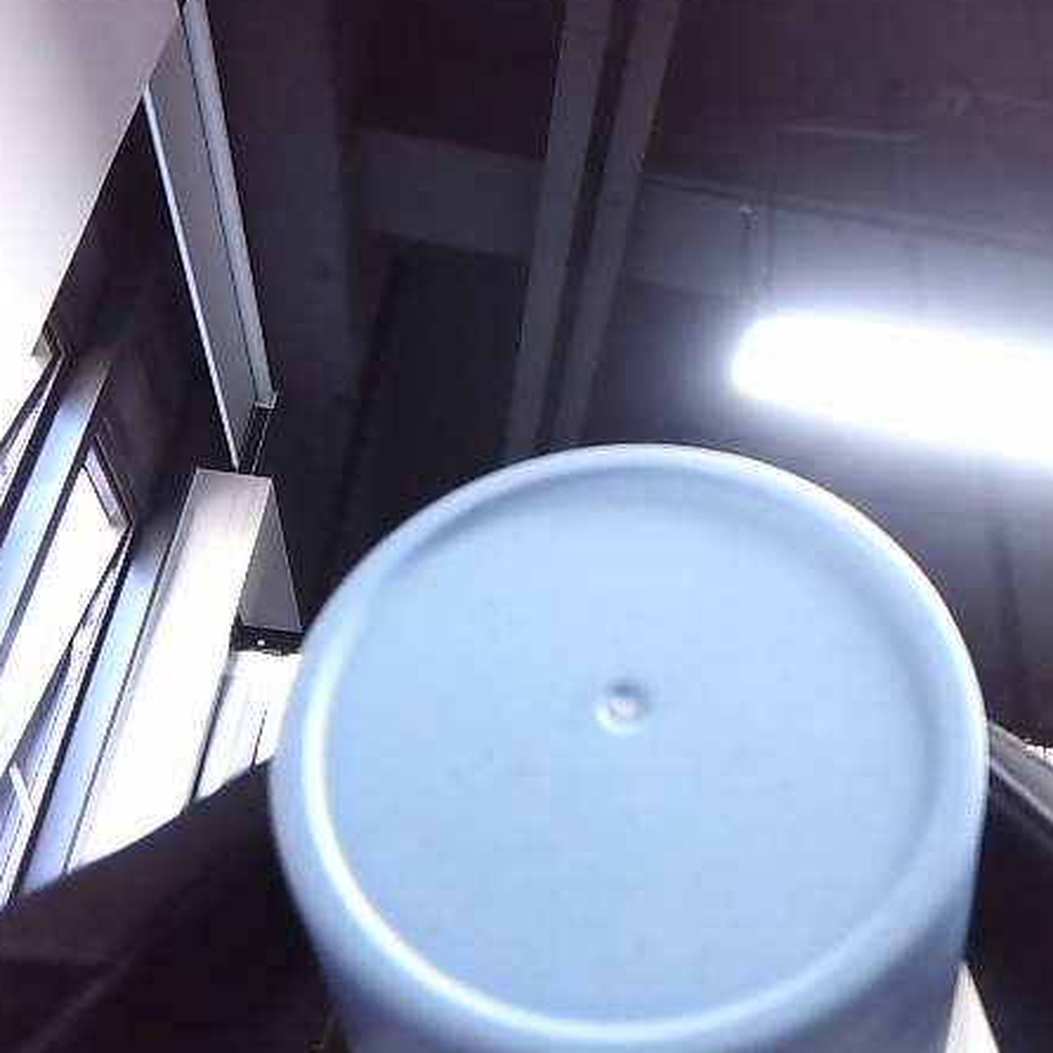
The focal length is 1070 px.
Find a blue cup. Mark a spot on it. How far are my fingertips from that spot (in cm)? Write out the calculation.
Where the fingertips would meet: pixel (642, 730), depth: about 13.3 cm
Blue cup: pixel (626, 751), depth: about 9.6 cm
Ahead = object depth - fingertip depth = 9.6 - 13.3 = -3.7 cm
Right of the fingertips: about -0.1 cm
Down from the fingertips: about -0.6 cm
Straight-line distance = sqrt(ahead^2 + right^2 + down^2) = sqrt((-3.7)^2 + (-0.1)^2 + (-0.6)^2) = 3.7 cm
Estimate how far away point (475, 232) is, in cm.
272.2
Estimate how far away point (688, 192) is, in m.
2.581
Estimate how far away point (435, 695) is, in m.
0.100
